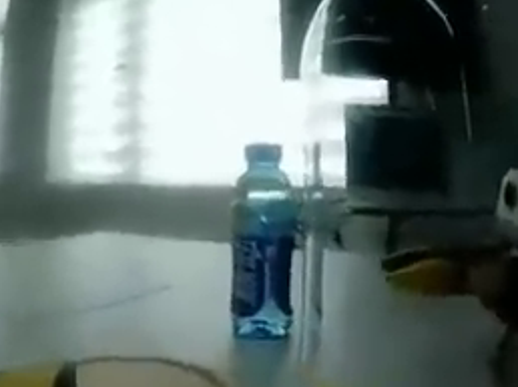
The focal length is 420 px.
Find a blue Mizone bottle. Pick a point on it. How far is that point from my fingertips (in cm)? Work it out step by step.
Where the fingertips would meet: at (190, 357), depth ≈ 12.4 cm
Blue Mizone bottle: at (266, 209), depth ≈ 45.7 cm
Ahead = object depth - fingertip depth = 45.7 - 12.4 = 33.3 cm
Right of the fingertips ≈ 7.5 cm
Down from the fingertips ≈ -3.4 cm
Distance = √(ahead² + right² + down²) = √(33.3² + 7.5² + (-3.4)²) = 34.3 cm
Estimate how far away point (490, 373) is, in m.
0.30
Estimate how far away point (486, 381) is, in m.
0.29
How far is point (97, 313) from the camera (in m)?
0.55
